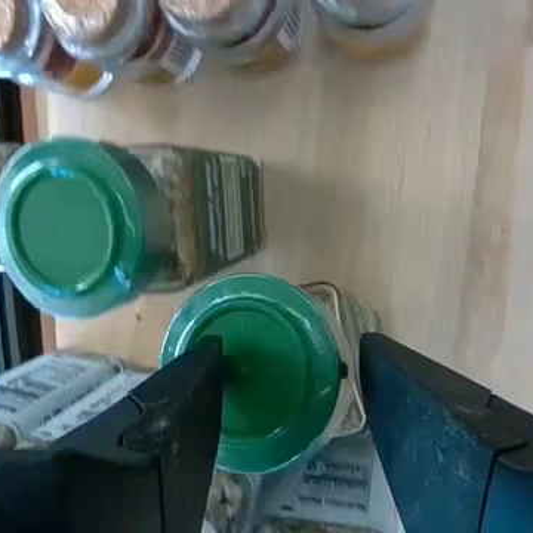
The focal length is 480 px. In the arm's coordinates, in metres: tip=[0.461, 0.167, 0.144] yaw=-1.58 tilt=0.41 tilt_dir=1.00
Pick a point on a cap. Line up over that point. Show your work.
Cap: pixel (249, 308)
Where the gripper would land: (289, 354)
Error right in the image ≈ -0.006 m
Error up in the image ≈ 0.011 m
Image right, in the arm's axes = (cos(yaw), sin(yaw)) = (cos(-1.58), sin(-1.58)) = (-0.009, -1.000)
Image up, in the arm's axes = (-sin(yaw), cos(yaw)) = (1.000, -0.009)
Move = error right × image right + error up × image up = -0.006 × (-0.009, -1.000) + 0.011 × (1.000, -0.009) = (0.011, 0.006) m
Target = tip + move = (0.461, 0.167) + (0.011, 0.006) = (0.472, 0.173) m
Length of the move = √(0.011² + 0.006²) = 0.013 m
Lined up already (within 0.02 m)? 0.013 < 0.02, so yes
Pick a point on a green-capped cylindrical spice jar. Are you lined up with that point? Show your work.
Green-capped cylindrical spice jar: pixel (120, 221)
Where the gripper would land: (289, 354)
Error right in the image ≈ -0.037 m
Error up in the image ≈ 0.030 m
Image right, in the arm's axes = (cos(yaw), sin(yaw)) = (cos(-1.58), sin(-1.58)) = (-0.009, -1.000)
Image up, in the arm's axes = (-sin(yaw), cos(yaw)) = (1.000, -0.009)
Move = error right × image right + error up × image up = -0.037 × (-0.009, -1.000) + 0.030 × (1.000, -0.009) = (0.030, 0.037) m
Target = tip + move = (0.461, 0.167) + (0.030, 0.037) = (0.491, 0.204) m
Length of the move = √(0.030² + 0.037²) = 0.048 m
Lined up (within 0.02 m)? 0.048 ≥ 0.02, so no
